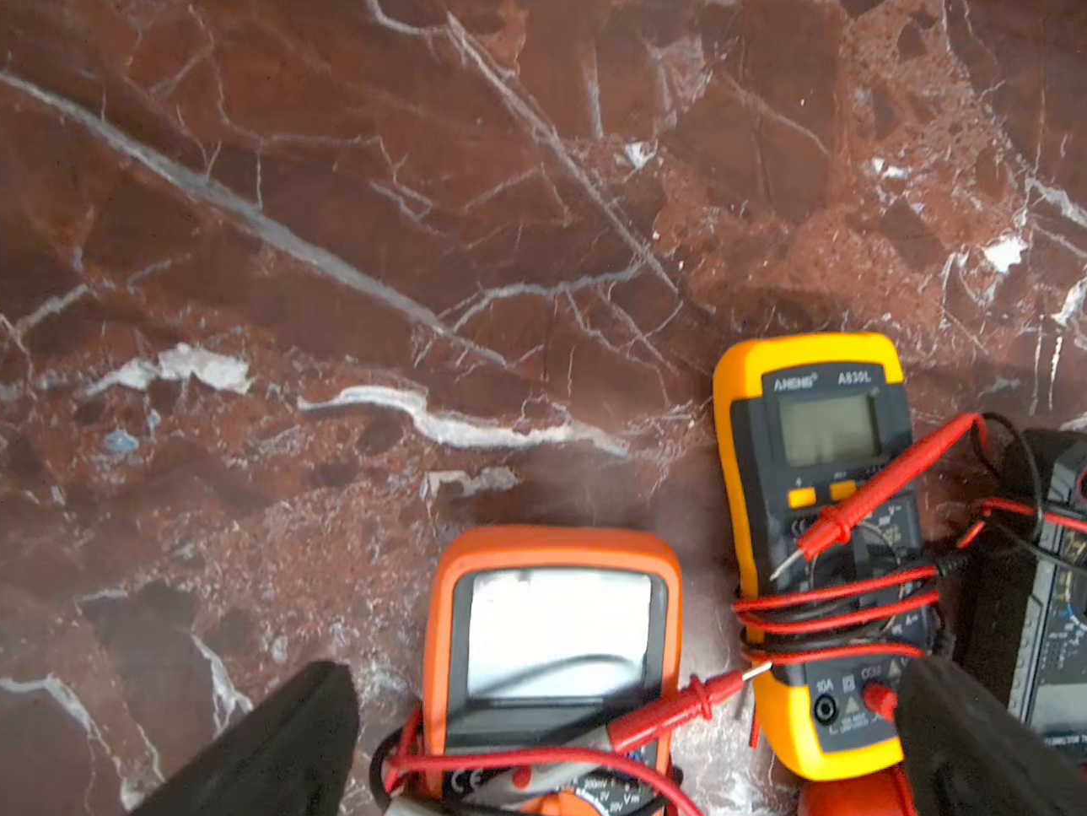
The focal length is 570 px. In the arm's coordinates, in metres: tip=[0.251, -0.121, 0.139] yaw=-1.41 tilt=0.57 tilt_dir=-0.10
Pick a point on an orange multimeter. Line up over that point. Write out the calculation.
Orange multimeter: pixel (557, 607)
Spot straight below the gripper: (580, 561)
Gap right in the picture ≈ -0.007 m
Gap up in the picture ≈ -0.013 m
Picture right, in the arm's axes = (cos(yaw), sin(yaw)) = (cos(-1.41), sin(-1.41)) = (0.160, -0.987)
Picture up, in the arm's axes = (-sin(yaw), cos(yaw)) = (0.987, 0.160)
Move = gap right · picture right + gap up · picture up = -0.007 · (0.160, -0.987) + (-0.013) · (0.987, 0.160) = (-0.014, 0.005) m
Target = tip + move = (0.251, -0.121) + (-0.014, 0.005) = (0.237, -0.116) m
Distance to move = √((-0.014)² + 0.005²) = 0.015 m
Lined up already (within 0.02 m)? 0.015 < 0.02, so yes
